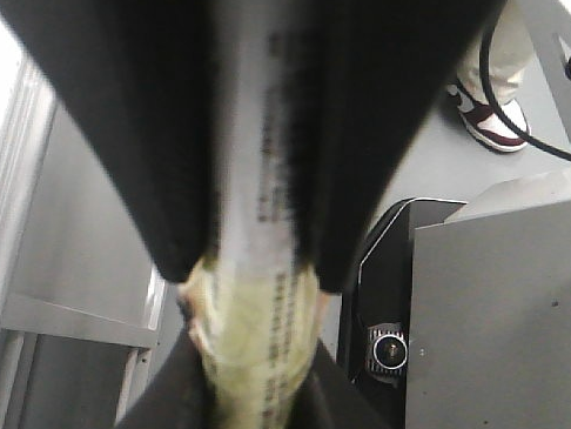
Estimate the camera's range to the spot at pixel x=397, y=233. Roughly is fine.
95 centimetres
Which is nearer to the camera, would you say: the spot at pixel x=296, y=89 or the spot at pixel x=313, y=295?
the spot at pixel x=296, y=89
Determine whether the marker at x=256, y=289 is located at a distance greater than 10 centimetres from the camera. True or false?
false
